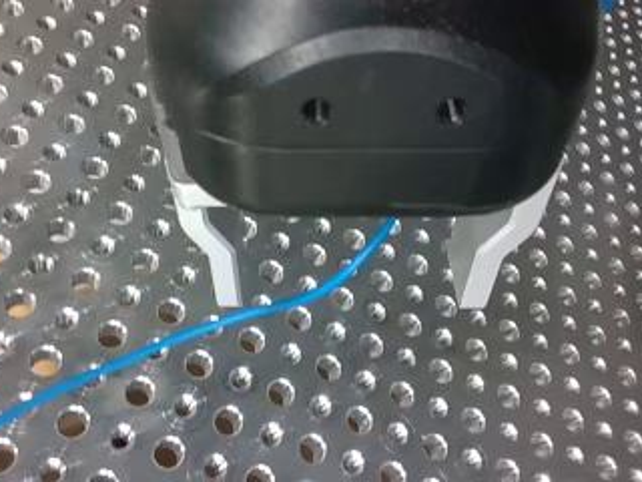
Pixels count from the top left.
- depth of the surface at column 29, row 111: 22 centimeters.
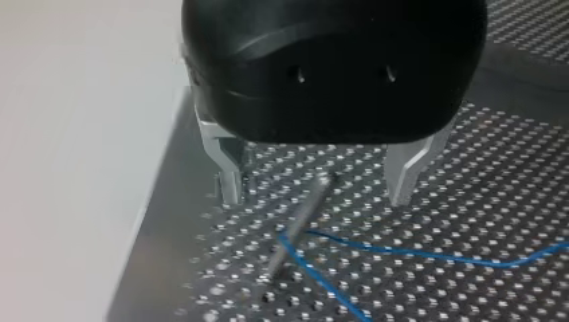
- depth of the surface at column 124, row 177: 35 centimeters.
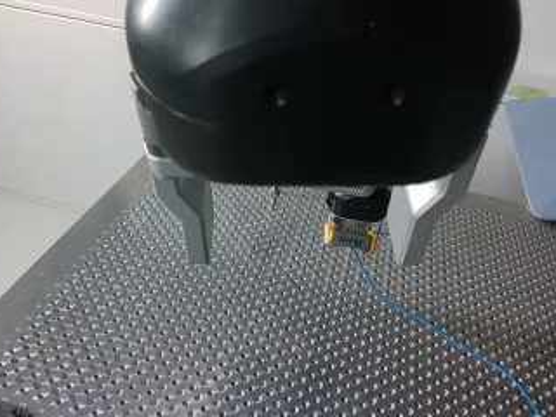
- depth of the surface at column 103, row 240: 74 centimeters.
